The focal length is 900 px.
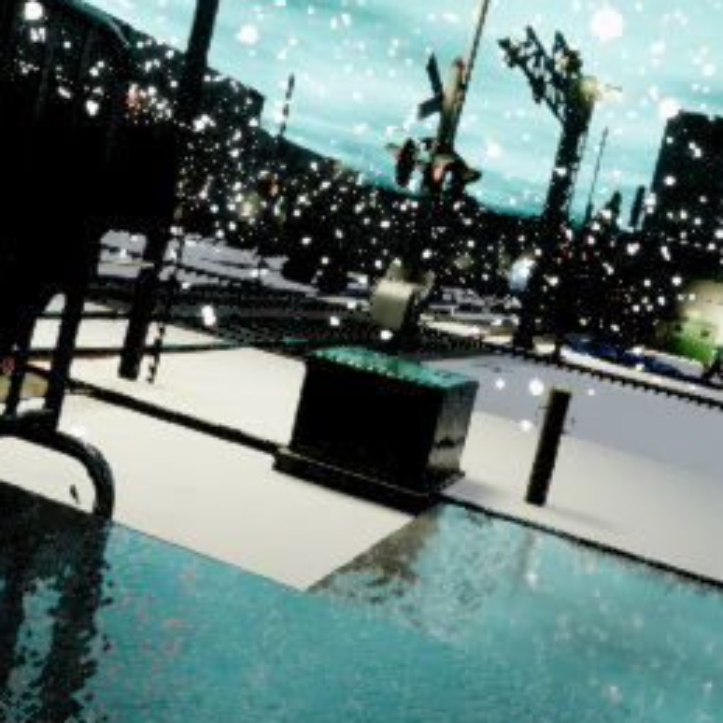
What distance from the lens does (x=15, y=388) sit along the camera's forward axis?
6.07 ft

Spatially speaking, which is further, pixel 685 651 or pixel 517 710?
pixel 685 651

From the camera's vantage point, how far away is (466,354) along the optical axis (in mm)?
25776

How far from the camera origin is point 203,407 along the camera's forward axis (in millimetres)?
10011

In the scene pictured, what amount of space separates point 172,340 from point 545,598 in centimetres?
924

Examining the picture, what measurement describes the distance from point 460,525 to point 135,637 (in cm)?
667

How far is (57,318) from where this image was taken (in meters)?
13.9

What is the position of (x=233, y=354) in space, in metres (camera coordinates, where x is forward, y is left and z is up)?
(14.34, 1.96, 0.14)

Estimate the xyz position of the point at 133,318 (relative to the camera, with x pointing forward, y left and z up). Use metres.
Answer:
(10.51, 2.59, 0.52)

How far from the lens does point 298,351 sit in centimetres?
1700

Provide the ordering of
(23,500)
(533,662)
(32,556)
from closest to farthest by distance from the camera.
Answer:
(32,556)
(23,500)
(533,662)

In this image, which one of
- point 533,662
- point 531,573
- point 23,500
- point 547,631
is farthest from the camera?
point 531,573

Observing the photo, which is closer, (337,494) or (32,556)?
(32,556)

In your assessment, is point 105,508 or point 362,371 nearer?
point 105,508

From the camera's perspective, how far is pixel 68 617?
144cm

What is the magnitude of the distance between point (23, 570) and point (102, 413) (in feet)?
26.6

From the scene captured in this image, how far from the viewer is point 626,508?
31.5 feet

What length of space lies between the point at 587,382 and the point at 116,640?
25.5m

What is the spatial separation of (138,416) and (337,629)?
835cm

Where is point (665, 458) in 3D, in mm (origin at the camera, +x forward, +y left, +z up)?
(15319, -5296, -1654)

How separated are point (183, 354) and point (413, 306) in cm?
343

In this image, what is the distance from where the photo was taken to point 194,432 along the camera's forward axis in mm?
9437

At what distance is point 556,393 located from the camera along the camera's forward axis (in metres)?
8.72
